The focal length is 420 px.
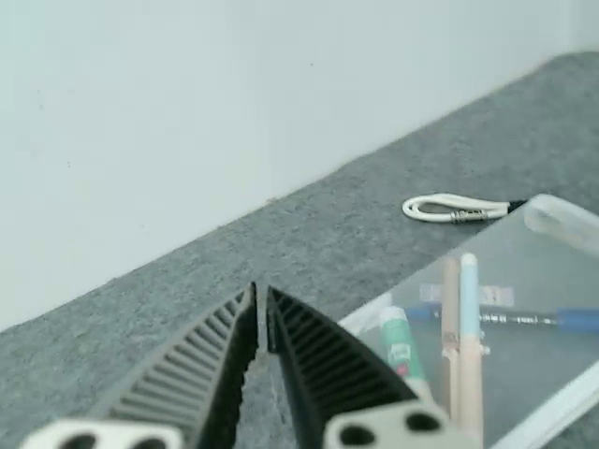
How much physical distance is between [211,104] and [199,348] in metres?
0.376

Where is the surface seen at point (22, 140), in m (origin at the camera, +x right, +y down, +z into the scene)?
(-0.241, -0.077, 0.371)

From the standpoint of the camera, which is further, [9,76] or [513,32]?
[513,32]

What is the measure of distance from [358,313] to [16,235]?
0.329 metres

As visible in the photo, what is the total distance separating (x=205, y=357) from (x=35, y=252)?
396 mm

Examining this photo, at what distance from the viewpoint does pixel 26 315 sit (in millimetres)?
438

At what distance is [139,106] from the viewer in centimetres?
40.4

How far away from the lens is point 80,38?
362 mm

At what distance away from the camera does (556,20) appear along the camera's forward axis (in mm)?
601

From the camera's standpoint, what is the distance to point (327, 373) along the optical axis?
90mm

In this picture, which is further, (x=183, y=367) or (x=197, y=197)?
(x=197, y=197)

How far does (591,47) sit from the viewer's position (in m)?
0.621

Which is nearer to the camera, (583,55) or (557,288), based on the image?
(557,288)

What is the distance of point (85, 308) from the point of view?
0.417 meters

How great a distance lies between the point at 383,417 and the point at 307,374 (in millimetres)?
23

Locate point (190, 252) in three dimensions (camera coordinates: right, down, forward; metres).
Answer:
(-0.114, 0.025, 0.447)

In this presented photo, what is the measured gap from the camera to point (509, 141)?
1.535 ft
